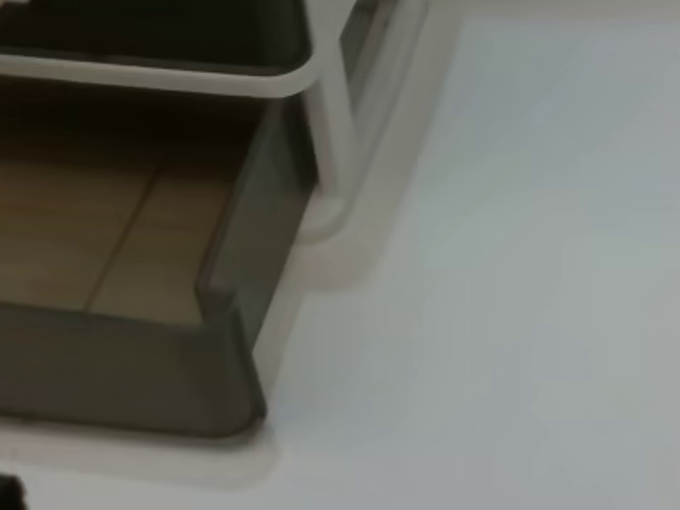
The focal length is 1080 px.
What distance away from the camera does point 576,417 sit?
46.8cm

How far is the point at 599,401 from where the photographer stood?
1.550 feet

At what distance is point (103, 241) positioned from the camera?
55.0 cm

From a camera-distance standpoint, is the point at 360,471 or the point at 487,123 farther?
the point at 487,123

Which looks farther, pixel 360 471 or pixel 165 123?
pixel 165 123

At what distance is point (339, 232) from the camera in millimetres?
552

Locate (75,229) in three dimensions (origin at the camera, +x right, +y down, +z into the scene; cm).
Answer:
(-13.3, -1.3, 55.7)

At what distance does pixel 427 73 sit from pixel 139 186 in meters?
0.184

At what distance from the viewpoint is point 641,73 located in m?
0.622

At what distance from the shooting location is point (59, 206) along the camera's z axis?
0.568m

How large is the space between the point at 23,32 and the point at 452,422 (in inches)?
9.97

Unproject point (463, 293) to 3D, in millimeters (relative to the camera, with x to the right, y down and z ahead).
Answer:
(60, 19, 520)

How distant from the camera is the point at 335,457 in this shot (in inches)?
18.30

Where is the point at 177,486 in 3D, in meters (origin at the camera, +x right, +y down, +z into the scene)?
(-0.067, 0.097, 0.462)

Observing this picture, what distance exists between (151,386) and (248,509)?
6.4 centimetres

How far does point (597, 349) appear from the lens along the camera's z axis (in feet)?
1.611

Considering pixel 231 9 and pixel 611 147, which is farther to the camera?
pixel 611 147

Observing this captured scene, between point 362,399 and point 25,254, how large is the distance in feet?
0.617

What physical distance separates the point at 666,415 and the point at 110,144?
0.323m

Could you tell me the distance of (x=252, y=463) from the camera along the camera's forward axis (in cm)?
46.6

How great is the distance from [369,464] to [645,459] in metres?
0.117
